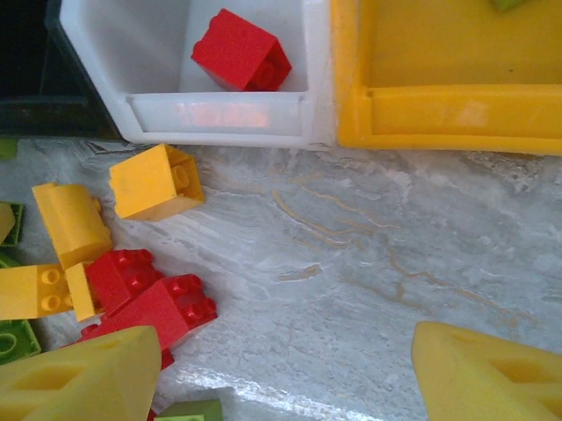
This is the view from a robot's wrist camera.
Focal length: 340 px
Prompt: If a gradient fades the image to black at its bottom edge, which of the square green brick at pixel column 18, row 341 or the yellow brick at pixel column 79, row 234 would be dimmed more?
[A] the square green brick
[B] the yellow brick
Response: [A]

Prompt: Looking from the camera, on which side of the yellow lego at pixel column 154, row 184 would you fail to find the square green brick at pixel column 18, row 341, left or right?
[A] right
[B] left
Response: [A]

Prompt: After a quarter turn clockwise of the image, which of the square green brick at pixel column 18, row 341 or the yellow brick at pixel column 79, row 234 lies closer to the left edge?
[A] the square green brick
[B] the yellow brick
Response: [A]

Prompt: Would shifting the gripper slightly rightward, as seen by the camera, bring it nearer to the square green brick at pixel column 18, row 341?
[A] no
[B] yes
Response: [A]

Prompt: Which side should I shove the yellow lego at pixel column 154, row 184 from, right or left, so it slides out of the frame across the closer side edge?
[A] left
[B] right
Response: [B]

